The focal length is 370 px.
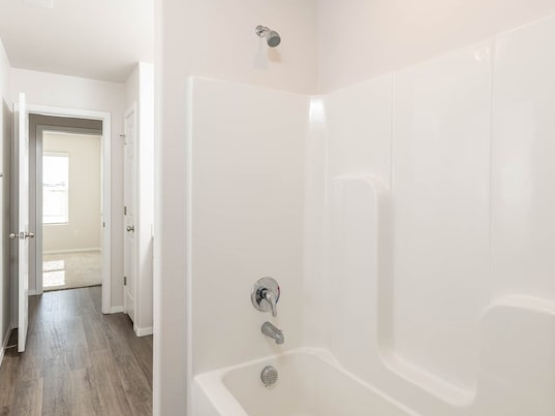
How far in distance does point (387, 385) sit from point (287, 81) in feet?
4.47

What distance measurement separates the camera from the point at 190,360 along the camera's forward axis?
4.82ft

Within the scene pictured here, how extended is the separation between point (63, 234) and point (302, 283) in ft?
23.6

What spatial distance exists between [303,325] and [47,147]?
23.7ft

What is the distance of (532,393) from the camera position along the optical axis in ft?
3.24

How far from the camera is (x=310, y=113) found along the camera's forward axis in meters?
1.73

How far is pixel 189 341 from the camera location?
148cm

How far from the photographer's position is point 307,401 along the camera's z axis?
162 centimetres

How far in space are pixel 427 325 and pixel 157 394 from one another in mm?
1067

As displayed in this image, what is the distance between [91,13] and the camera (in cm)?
239

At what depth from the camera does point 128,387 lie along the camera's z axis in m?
2.38

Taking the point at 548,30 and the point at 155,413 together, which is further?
the point at 155,413

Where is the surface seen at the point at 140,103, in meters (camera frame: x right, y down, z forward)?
(-1.21, -0.92, 3.24)

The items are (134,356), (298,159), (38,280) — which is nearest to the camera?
(298,159)

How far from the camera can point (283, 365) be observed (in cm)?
164

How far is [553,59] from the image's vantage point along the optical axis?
3.22 ft

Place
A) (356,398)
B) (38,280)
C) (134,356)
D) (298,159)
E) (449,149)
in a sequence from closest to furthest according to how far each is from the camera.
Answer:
(449,149) < (356,398) < (298,159) < (134,356) < (38,280)

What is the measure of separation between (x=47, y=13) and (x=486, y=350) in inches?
118

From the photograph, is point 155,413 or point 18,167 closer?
point 155,413

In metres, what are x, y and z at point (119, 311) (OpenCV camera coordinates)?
(-1.69, 1.10, 3.89)

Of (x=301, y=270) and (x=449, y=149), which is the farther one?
(x=301, y=270)

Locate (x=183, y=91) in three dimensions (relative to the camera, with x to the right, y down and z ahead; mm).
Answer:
(-381, -472, 1493)

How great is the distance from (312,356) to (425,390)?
554 millimetres
